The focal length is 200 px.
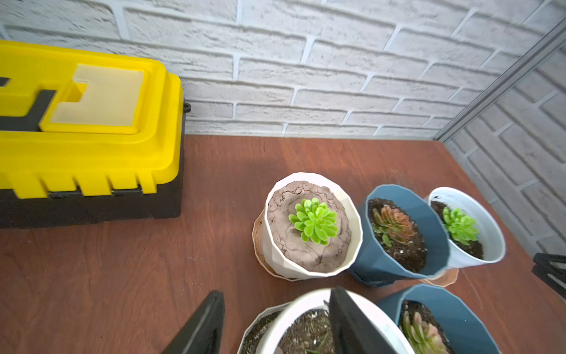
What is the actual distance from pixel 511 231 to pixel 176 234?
2.751ft

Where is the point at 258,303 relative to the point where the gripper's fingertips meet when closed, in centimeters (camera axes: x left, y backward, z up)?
(3.1, -21.2, -12.4)

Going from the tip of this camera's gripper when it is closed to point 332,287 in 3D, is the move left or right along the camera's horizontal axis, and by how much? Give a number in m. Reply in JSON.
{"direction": "right", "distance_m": 0.092}

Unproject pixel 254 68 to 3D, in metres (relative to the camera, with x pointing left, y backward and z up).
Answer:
(0.047, -0.395, 0.212)

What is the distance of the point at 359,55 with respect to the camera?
41.9 centimetres

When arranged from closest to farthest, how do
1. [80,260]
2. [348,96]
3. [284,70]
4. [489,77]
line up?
[80,260] < [284,70] < [348,96] < [489,77]

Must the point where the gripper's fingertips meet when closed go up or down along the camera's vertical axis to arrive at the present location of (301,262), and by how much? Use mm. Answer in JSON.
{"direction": "down", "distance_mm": 43}

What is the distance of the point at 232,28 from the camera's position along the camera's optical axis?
333mm

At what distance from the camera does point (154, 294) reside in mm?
285

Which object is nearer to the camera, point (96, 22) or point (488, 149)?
point (96, 22)

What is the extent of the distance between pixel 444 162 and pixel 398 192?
0.434 metres

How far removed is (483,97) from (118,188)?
89.7 cm

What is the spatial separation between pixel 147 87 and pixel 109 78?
0.042 meters

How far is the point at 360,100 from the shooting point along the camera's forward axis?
516mm

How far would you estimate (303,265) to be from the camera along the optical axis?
0.813 ft

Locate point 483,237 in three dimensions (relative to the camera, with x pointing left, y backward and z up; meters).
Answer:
(-0.353, -0.340, -0.088)

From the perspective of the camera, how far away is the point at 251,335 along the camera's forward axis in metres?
0.281

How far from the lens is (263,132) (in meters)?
0.529

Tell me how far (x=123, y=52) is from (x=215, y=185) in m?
0.254

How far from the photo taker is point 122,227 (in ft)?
1.043

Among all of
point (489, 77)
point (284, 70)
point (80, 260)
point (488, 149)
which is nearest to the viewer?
point (80, 260)

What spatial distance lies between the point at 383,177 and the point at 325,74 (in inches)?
11.14

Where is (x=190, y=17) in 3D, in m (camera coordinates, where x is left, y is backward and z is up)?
(0.138, -0.310, 0.242)

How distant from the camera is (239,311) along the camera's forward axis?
296 millimetres

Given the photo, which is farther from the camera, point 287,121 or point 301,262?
point 287,121

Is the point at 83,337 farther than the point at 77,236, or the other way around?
the point at 77,236

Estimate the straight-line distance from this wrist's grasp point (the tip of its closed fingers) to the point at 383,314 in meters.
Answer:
0.175
